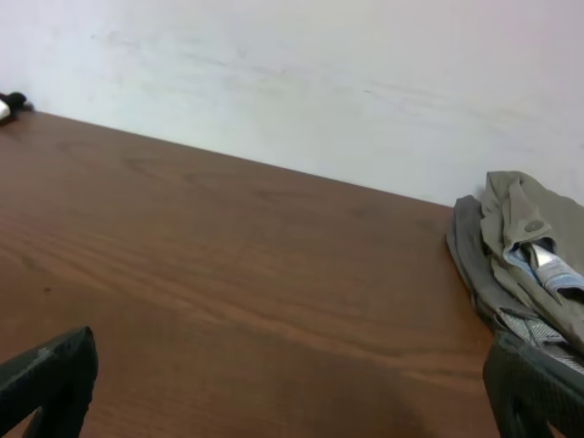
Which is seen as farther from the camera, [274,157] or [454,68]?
[274,157]

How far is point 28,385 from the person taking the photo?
0.234 feet

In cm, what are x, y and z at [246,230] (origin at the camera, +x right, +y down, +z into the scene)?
(-5.3, 1.3, 46.0)

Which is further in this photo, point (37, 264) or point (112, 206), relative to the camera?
point (112, 206)

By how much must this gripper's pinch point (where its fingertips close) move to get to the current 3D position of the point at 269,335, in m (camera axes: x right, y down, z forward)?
(-0.018, 0.062, 0.233)

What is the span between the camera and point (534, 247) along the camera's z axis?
369 millimetres

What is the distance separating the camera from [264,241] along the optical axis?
446mm

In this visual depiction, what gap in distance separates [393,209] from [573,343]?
0.280 m

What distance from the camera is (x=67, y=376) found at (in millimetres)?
83

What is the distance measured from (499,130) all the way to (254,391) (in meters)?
0.473

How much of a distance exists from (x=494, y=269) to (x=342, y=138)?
0.958 ft

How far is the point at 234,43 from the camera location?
1.843 ft

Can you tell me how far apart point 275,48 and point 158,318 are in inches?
15.87

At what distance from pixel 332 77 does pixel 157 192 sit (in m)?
0.288

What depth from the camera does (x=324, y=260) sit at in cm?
43.3

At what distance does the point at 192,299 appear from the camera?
350 mm

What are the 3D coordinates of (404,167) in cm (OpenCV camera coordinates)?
(16.9, -7.8, 59.2)

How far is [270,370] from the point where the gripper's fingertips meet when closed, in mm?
219

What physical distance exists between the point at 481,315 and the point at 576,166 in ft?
0.999

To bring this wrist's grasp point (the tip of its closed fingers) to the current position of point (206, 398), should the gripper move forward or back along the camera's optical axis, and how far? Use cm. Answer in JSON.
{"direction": "forward", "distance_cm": 17.6}

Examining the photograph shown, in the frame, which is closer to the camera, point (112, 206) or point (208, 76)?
point (112, 206)

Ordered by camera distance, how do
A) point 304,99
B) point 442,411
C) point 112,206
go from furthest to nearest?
point 304,99 → point 112,206 → point 442,411

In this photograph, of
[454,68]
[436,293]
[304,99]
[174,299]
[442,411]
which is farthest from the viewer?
[304,99]

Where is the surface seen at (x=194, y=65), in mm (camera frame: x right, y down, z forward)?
(-146, -231, 588)

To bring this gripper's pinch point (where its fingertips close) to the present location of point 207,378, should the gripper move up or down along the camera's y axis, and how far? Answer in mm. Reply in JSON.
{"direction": "down", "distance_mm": 81}

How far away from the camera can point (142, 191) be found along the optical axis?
0.503 metres

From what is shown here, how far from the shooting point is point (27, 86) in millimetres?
668
